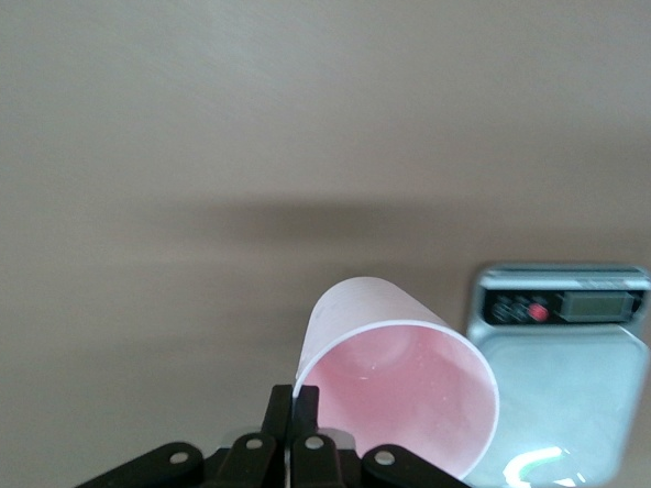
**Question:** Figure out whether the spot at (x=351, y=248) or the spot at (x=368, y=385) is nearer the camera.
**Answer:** Of the spot at (x=351, y=248) and the spot at (x=368, y=385), the one nearer the lens is the spot at (x=368, y=385).

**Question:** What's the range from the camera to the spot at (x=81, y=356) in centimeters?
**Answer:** Relative to the camera, the spot at (x=81, y=356) sits at a depth of 31.8cm.

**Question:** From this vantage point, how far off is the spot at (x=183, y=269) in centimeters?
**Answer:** The range from the camera to the spot at (x=183, y=269) is 30.8cm.

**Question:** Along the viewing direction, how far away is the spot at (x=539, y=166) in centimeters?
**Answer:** From the lens, the spot at (x=539, y=166) is about 31.7cm away.

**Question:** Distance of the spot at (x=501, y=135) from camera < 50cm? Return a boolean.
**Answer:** true

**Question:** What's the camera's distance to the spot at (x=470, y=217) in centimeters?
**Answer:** In camera coordinates, the spot at (x=470, y=217) has a depth of 32.2cm.

